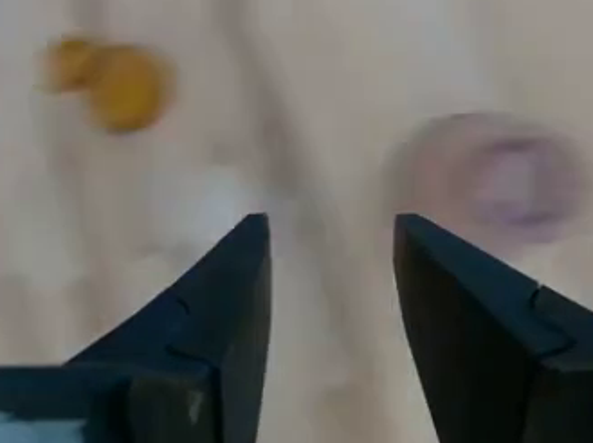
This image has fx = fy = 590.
How much approach distance remains between the fingertips and the pink holder at pixel [507, 171], in centimeters? Format: JSON
=> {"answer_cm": 27.8}
Give me the side offset to the pink holder at pixel [507, 171], measured from the fingertips. (Unit: centimeters) Format: JSON Use signs: + is right.
=> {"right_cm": 14.0}
